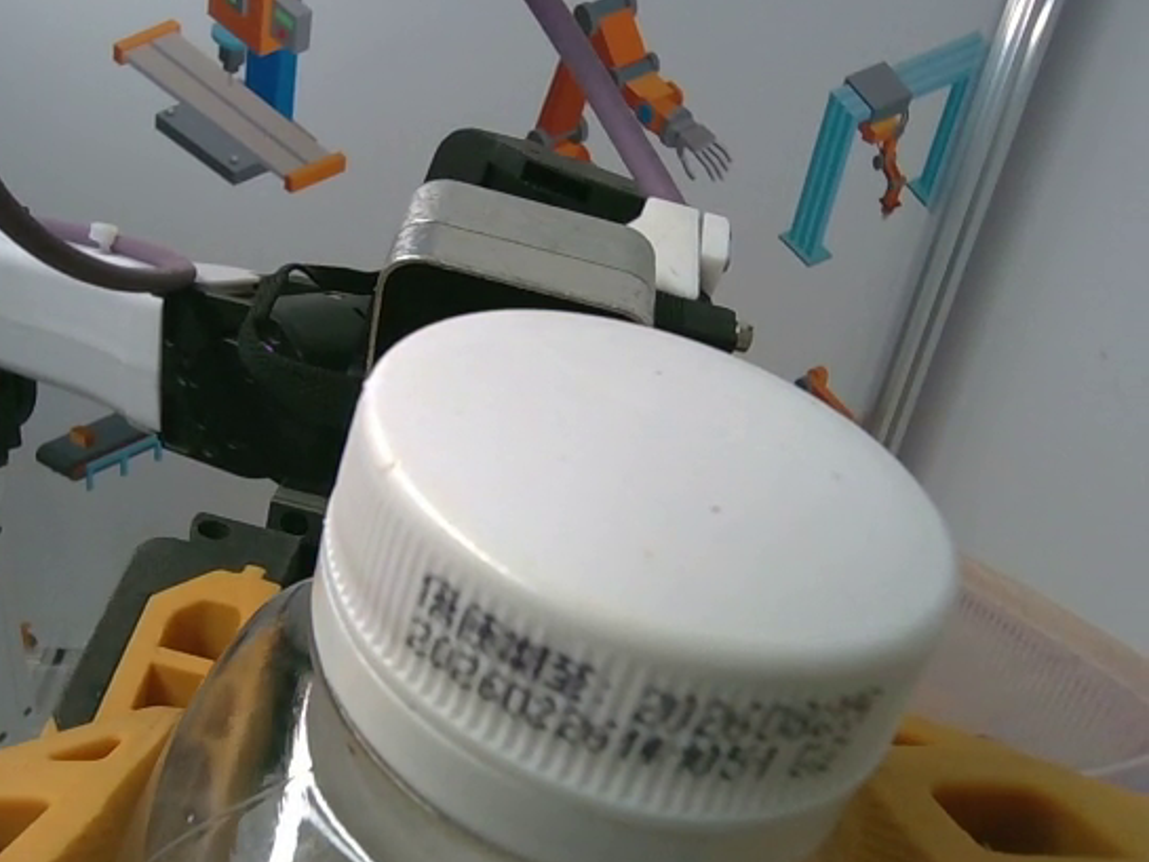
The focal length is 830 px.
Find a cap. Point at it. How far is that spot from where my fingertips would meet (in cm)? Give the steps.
Where the fingertips would meet: pixel (481, 743), depth ≈ 9.4 cm
Cap: pixel (631, 599), depth ≈ 4.9 cm
Forward = object depth - fingertip depth = 4.9 - 9.4 = -4.5 cm
Right of the fingertips ≈ 0.9 cm
Down from the fingertips ≈ -2.5 cm
Total distance = √(forward² + right² + down²) = √((-4.5)² + 0.9² + (-2.5)²) = 5.2 cm
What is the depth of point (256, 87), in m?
0.656
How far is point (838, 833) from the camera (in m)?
0.067
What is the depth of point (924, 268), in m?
0.817
